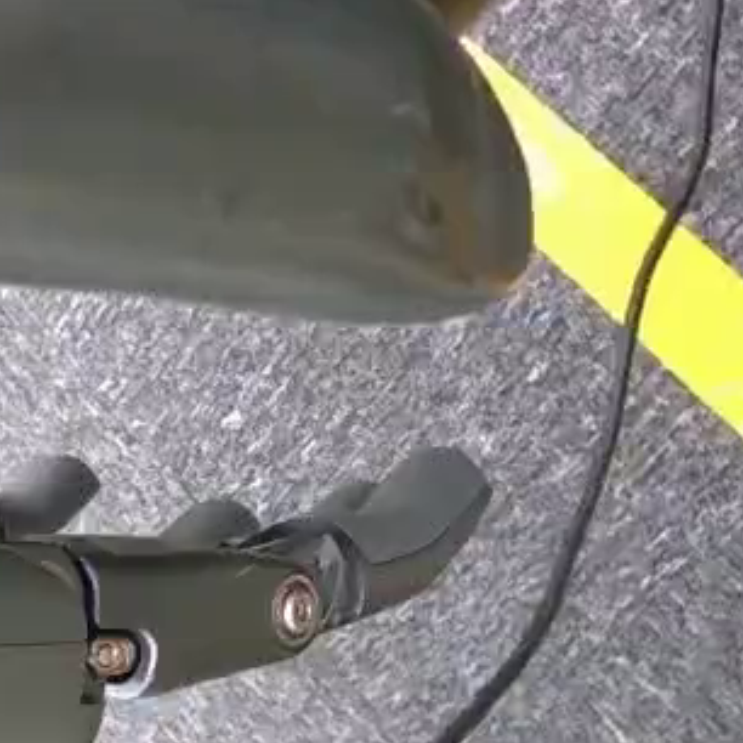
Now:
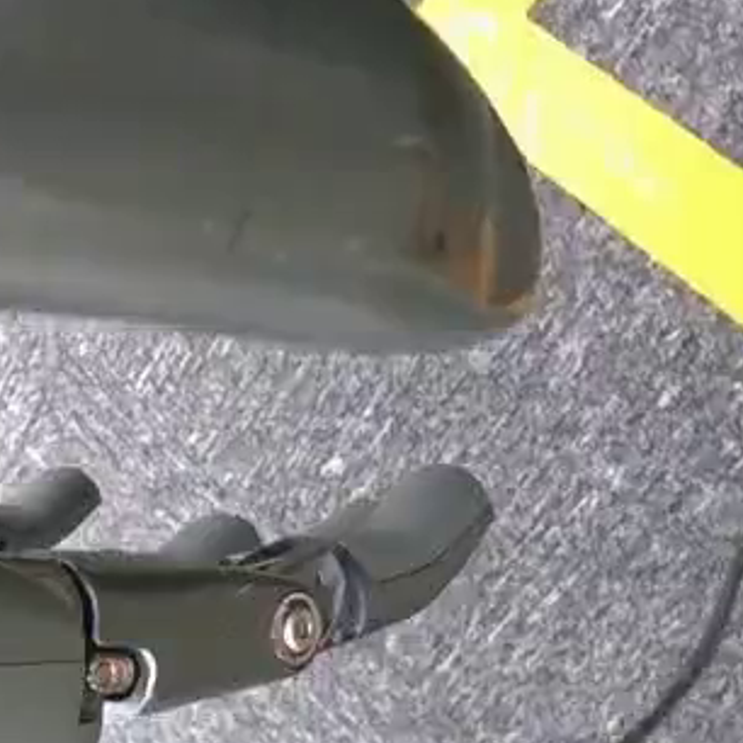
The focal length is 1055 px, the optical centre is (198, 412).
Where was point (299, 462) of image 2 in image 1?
[202, 414]
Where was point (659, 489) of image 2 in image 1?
[523, 457]
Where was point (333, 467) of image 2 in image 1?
[233, 421]
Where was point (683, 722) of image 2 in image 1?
[533, 671]
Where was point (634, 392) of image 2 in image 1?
[508, 366]
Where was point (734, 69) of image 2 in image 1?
[613, 71]
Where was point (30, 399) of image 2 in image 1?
out of view
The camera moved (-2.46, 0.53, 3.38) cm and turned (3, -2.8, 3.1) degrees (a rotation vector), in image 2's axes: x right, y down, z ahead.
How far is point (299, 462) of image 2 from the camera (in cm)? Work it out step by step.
In image 1: (202, 414)
Lens distortion: small
Without the rotation = (202, 414) rotated by (-3, 2.8, -3.1) degrees = (255, 468)
Parallax in x = 255 − 299 = -44 px
Pixels from centre = 255 − 198 = 57 px
Depth = (focal length × move right − pixels from centre × move ahead) / parallax = (1055 × (-2.46) − 57 × 3.38) / (-44) = (-2595.3 − 192.66) / (-44) = -2787.96 / (-44) = 63.4 cm
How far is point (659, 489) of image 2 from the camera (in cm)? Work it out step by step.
In image 1: (523, 457)
Lens distortion: small
Without the rotation = (523, 457) rotated by (-3, 2.8, -3.1) degrees = (585, 494)
Parallax in x = 585 − 659 = -74 px
Pixels from centre = 585 − 198 = 387 px
Depth = (focal length × move right − pixels from centre × move ahead) / parallax = (1055 × (-2.46) − 387 × 3.38) / (-74) = (-2595.3 − 1308.06) / (-74) = -3903.36 / (-74) = 52.7 cm
